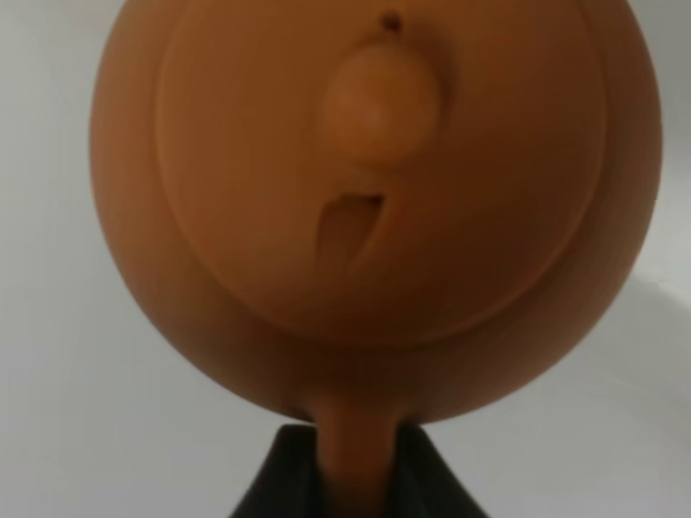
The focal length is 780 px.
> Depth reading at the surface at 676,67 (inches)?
8.9 inches
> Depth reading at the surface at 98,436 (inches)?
14.6 inches
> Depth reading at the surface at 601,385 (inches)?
13.6 inches
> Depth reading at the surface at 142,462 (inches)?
14.6 inches
